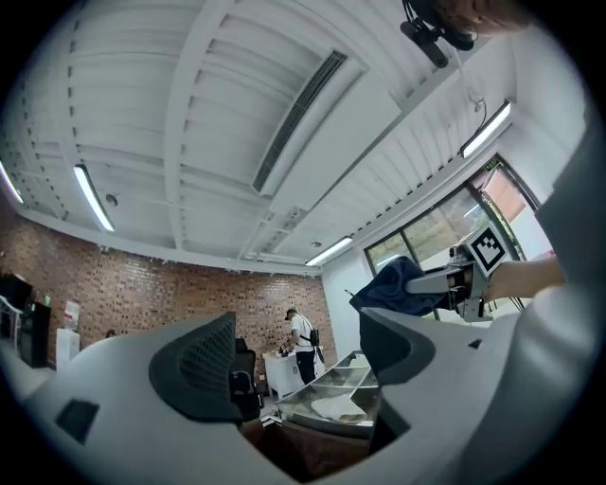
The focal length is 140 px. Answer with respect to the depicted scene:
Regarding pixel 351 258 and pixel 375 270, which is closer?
pixel 375 270

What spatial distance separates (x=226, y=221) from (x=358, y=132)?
2.126m

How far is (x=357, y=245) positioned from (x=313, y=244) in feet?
4.401

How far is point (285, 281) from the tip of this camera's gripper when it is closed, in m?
3.353

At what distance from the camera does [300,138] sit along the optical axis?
3.334 ft

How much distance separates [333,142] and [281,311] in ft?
10.024

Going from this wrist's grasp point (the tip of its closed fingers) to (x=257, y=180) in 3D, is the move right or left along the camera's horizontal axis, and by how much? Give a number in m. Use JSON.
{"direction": "left", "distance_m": 0.447}

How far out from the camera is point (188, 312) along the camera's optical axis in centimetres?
189.8

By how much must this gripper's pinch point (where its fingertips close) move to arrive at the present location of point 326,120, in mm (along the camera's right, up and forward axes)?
(187, 971, 782)

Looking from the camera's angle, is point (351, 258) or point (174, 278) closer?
point (174, 278)

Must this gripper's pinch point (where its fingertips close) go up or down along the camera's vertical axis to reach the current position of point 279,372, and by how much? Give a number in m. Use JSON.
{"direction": "down", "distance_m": 2.195}

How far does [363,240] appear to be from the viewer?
3.152 m

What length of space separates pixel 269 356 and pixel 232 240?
2.270 metres

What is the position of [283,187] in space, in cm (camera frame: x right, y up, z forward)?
(-17.3, 54.3, 138.6)

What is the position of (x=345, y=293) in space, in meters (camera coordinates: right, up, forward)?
(1.101, -1.306, 3.327)

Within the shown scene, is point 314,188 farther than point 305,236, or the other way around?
point 305,236

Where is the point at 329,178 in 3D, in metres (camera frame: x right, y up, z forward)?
(0.302, 0.640, 1.383)

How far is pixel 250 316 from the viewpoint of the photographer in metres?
2.469

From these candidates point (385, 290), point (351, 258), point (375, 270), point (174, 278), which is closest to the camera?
point (385, 290)

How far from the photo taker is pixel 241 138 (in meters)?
1.175

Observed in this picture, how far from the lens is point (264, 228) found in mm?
1987

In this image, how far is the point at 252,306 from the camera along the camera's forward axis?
2.589m

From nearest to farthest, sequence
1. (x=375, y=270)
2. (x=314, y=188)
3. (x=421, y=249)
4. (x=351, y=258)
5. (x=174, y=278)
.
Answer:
(x=314, y=188)
(x=174, y=278)
(x=421, y=249)
(x=375, y=270)
(x=351, y=258)

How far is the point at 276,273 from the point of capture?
327.9cm

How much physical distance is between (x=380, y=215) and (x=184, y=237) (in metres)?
3.887

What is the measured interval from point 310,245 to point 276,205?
1844mm

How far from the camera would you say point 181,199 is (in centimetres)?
159.8
